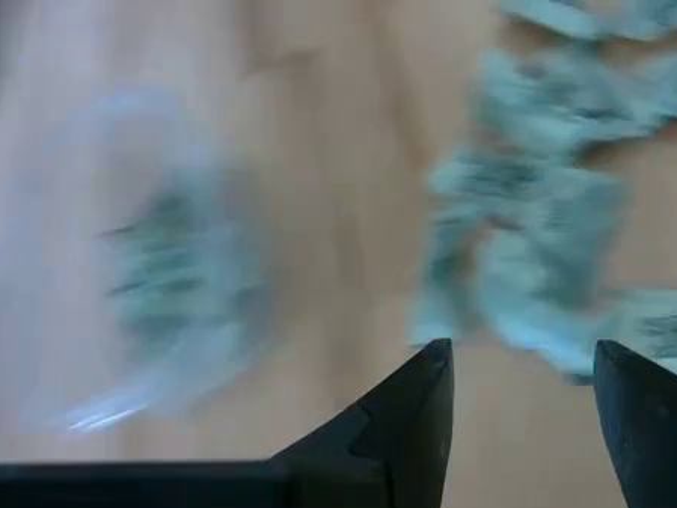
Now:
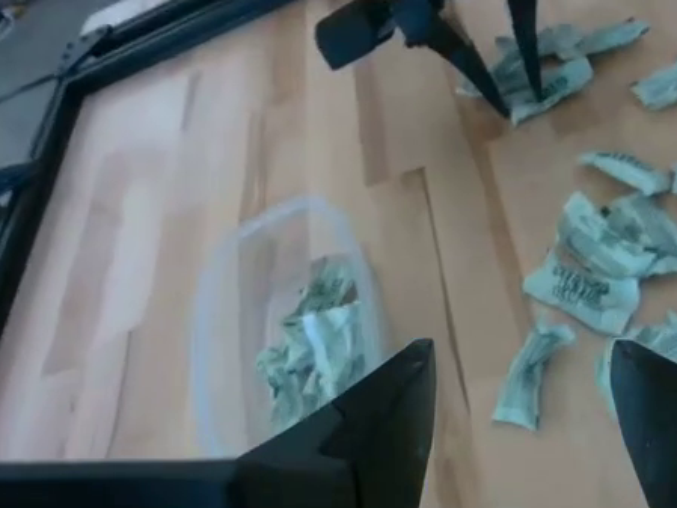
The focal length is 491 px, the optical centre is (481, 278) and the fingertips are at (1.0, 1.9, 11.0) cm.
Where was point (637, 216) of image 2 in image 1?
[573, 72]
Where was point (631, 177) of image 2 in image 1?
[564, 23]
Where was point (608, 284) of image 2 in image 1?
[535, 167]
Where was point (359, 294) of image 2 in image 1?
[209, 221]
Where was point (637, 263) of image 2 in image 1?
[569, 130]
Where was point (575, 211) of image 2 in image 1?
[491, 75]
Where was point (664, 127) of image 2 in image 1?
out of view
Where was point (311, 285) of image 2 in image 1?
[154, 200]
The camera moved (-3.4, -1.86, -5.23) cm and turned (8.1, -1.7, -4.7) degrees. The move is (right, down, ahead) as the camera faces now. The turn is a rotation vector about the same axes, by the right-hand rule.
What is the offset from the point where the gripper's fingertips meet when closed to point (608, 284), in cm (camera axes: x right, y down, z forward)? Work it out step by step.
Match in image 1: (535, 167)
Lens distortion: small
Without the rotation = (535, 167) rotated by (-8.1, 1.7, 4.7) degrees = (554, 243)
Shift in x = 554 - 608 = -54 px
Pixels from centre = 554 - 481 = 73 px
Depth = (focal length · move right - pixels from centre · move ahead) / shift = (491 · (-3.4) - 73 · (-5.23)) / (-54) = (-1669.4 - (-381.79)) / (-54) = -1287.61 / (-54) = 23.8 cm
Right of the camera = (x - centre x) · depth / focal length = (608 - 481) · 23.8 / 491 = 6.2 cm
Down from the camera = (y - centre y) · depth / focal length = (284 - 278) · 23.8 / 491 = 0.3 cm
Offset = (right, down, depth) - fingertips = (6.2, 0.3, 23.8) - (1.0, 1.9, 11.0) = (5.2, -1.6, 12.8) cm
Is that point where the fingertips would close? no
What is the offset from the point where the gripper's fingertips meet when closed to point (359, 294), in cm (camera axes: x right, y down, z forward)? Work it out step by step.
Match in image 1: (209, 221)
Lens distortion: small
Without the rotation = (209, 221) rotated by (-8.1, 1.7, 4.7) degrees = (233, 270)
Shift in x = 233 - 359 = -126 px
Pixels from centre = 233 - 481 = -248 px
Depth = (focal length · move right - pixels from centre · move ahead) / shift = (491 · (-3.4) - (-248) · (-5.23)) / (-126) = (-1669.4 - 1297.04) / (-126) = -2966.44 / (-126) = 23.5 cm
Right of the camera = (x - centre x) · depth / focal length = (359 - 481) · 23.5 / 491 = -5.8 cm
Down from the camera = (y - centre y) · depth / focal length = (294 - 278) · 23.5 / 491 = 0.8 cm
Offset = (right, down, depth) - fingertips = (-5.8, 0.8, 23.5) - (1.0, 1.9, 11.0) = (-6.8, -1.1, 12.5) cm
Is that point where the fingertips would close? no
